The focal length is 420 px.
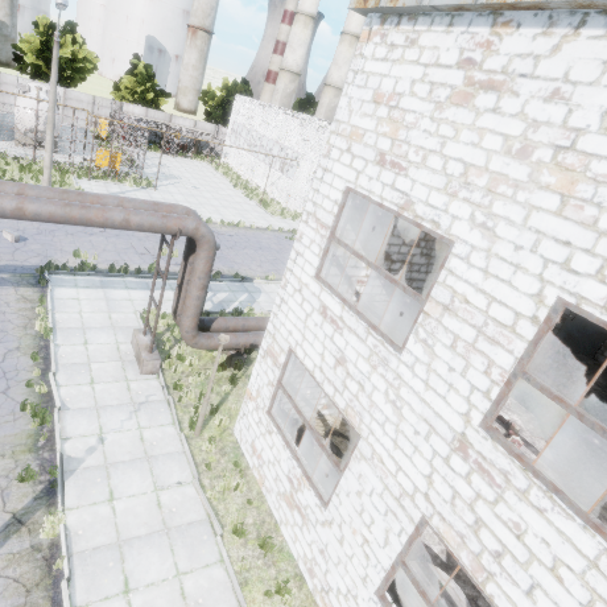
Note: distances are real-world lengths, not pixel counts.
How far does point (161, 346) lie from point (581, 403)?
1242 centimetres

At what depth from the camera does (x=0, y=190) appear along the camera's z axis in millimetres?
9627

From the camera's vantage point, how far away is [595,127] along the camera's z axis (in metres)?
5.05

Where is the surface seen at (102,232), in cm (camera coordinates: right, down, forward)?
(-1093, -386, 2180)

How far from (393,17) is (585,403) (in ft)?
31.2

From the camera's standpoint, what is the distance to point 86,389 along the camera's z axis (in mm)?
12057

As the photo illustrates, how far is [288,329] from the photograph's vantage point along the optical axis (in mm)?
10248

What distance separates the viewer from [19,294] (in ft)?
48.7

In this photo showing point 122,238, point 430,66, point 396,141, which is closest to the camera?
point 430,66

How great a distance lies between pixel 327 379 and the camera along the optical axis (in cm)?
901

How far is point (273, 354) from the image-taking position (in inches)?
424

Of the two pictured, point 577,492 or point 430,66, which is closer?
point 430,66

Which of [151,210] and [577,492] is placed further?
[151,210]

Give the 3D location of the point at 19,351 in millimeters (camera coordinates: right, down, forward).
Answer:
(-8799, 1465, 12432)

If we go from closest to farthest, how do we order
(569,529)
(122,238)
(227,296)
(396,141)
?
(569,529) < (396,141) < (227,296) < (122,238)

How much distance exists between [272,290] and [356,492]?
14.7 meters

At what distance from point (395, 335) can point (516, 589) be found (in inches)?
220

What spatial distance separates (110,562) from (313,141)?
33055mm

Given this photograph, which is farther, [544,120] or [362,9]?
[362,9]

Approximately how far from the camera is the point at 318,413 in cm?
1378

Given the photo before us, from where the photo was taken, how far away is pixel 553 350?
43.5 feet

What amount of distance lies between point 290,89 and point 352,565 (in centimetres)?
5297

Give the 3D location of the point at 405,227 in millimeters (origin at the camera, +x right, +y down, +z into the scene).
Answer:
(2649, -2040, 11295)
